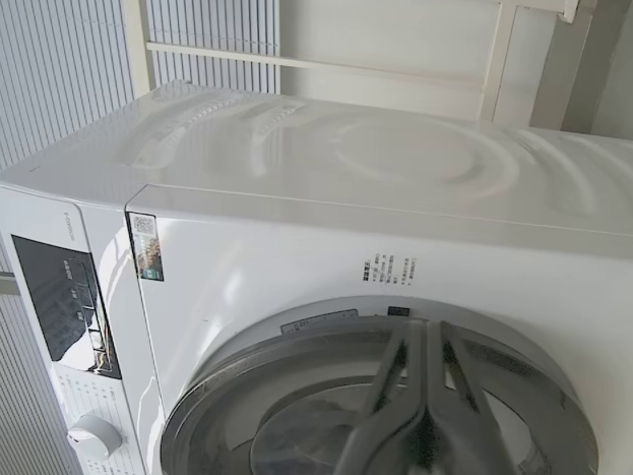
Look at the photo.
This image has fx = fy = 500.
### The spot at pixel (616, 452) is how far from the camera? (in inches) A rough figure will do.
21 in

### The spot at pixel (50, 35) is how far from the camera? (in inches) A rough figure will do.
59 in

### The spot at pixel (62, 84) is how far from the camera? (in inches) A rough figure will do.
61 in

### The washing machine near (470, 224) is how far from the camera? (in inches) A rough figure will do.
19 in

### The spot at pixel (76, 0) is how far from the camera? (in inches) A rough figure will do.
57 in

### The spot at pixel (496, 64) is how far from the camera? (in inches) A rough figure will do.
50 in

